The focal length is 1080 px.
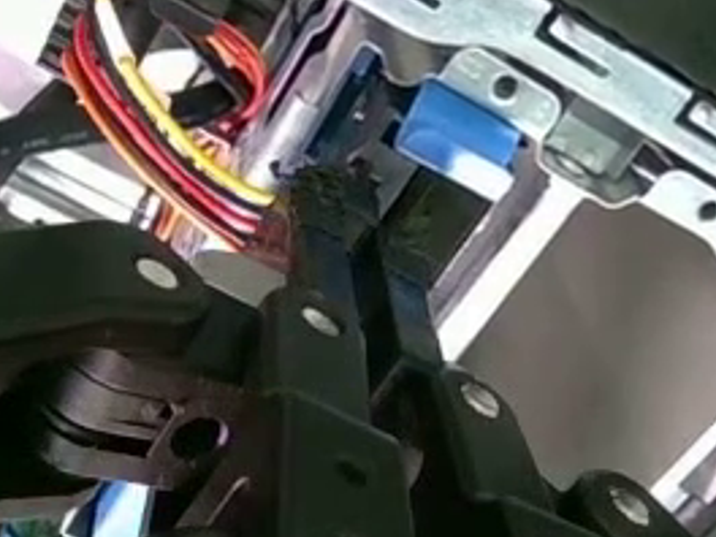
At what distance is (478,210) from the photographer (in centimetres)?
16.5

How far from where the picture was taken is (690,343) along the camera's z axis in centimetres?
21.5

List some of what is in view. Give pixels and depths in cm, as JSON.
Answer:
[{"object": "blue carrier", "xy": [465, 136], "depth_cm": 15.3}]

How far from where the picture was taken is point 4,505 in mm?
102

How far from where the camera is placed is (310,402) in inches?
3.83

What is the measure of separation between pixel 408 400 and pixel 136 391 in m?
0.035

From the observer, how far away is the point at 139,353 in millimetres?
107

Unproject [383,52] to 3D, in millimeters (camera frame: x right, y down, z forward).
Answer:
(3, -31, 158)

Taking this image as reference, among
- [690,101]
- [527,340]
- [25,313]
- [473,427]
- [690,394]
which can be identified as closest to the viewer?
[25,313]

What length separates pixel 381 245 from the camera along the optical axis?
15.3 cm

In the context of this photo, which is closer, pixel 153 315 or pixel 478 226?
pixel 153 315

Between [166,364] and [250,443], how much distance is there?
0.66 inches

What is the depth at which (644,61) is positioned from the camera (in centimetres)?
14.0

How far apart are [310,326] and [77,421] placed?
1.07 inches

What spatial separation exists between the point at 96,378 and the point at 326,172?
6.6 cm

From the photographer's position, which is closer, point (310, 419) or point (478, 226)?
point (310, 419)

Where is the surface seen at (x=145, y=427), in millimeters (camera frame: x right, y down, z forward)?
(-22, 16, 110)

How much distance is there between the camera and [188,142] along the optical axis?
156mm
